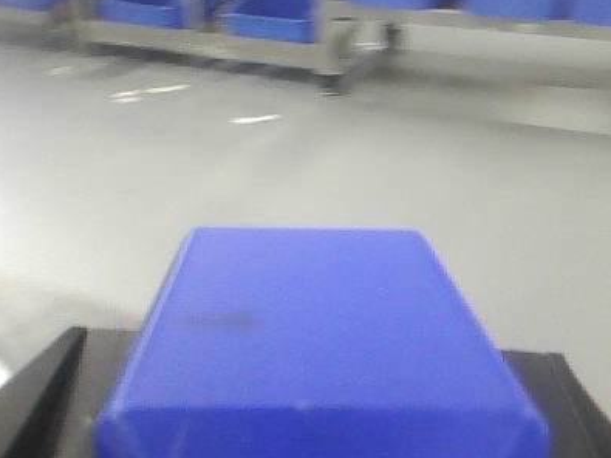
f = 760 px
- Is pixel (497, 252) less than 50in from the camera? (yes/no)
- no
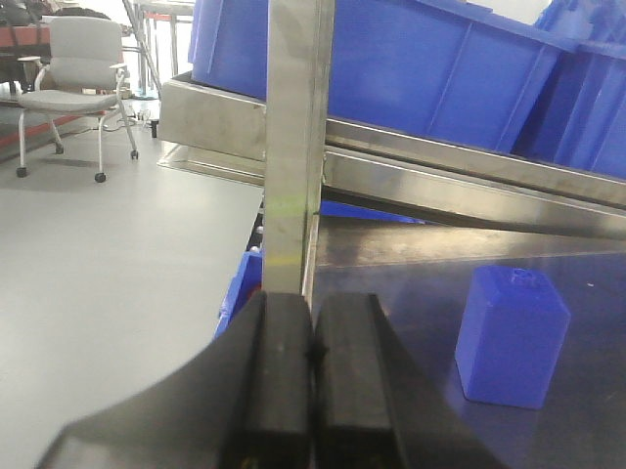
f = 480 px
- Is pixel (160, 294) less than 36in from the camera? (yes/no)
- no
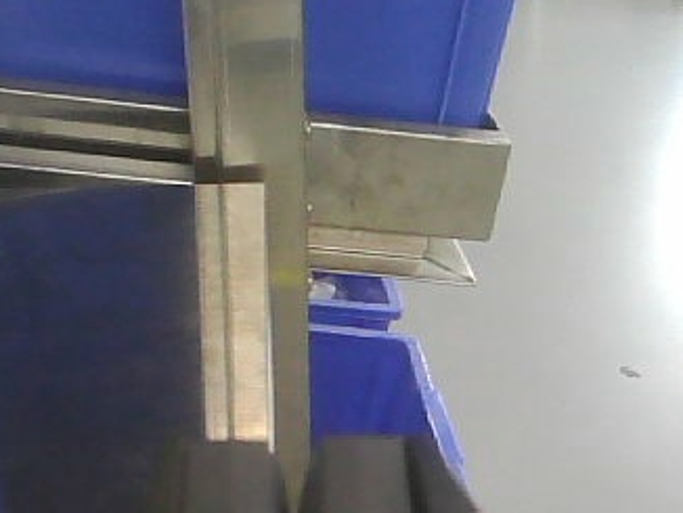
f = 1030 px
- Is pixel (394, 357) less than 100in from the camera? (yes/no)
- yes
